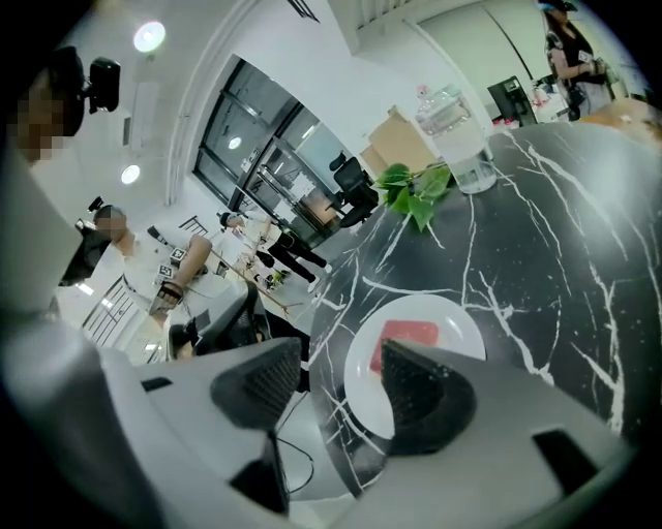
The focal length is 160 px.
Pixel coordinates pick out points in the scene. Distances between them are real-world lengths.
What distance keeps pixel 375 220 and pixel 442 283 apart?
0.350 metres

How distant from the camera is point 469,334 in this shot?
0.106 meters

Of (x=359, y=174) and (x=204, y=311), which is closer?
(x=204, y=311)

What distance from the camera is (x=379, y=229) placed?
419mm

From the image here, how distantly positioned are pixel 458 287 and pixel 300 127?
3.672m

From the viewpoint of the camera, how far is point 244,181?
10.724 feet

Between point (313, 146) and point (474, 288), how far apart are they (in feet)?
11.619

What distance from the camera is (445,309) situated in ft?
0.460

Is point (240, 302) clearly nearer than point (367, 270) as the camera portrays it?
Yes

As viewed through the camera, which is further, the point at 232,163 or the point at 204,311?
the point at 232,163

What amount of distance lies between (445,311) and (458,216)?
18.0 cm

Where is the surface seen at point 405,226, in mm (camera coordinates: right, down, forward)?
(156, -80, 324)

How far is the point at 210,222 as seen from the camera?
13.425 ft

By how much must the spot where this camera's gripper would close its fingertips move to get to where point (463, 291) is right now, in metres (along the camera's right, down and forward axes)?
(0.147, -0.021, 0.035)

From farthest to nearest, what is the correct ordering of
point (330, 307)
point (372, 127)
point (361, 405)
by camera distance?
point (372, 127) → point (330, 307) → point (361, 405)

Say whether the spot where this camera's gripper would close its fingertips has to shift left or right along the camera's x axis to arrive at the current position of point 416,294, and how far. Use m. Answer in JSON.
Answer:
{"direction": "right", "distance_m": 0.107}

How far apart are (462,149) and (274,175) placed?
3852mm

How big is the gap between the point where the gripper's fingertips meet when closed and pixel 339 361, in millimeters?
133

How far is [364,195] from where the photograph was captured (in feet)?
5.895

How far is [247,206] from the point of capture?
378.6cm

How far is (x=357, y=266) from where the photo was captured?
14.48 inches

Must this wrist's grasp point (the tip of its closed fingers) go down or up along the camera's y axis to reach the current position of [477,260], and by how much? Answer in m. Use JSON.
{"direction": "up", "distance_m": 0.055}

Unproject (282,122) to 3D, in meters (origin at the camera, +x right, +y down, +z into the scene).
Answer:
(-1.036, -2.791, 2.404)

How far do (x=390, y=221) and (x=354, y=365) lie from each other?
354 millimetres

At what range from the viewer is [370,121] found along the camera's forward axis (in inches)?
80.41

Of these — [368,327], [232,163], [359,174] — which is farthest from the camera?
[232,163]

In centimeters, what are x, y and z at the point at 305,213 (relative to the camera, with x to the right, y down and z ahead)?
(-71.0, -119.5, 364.2)
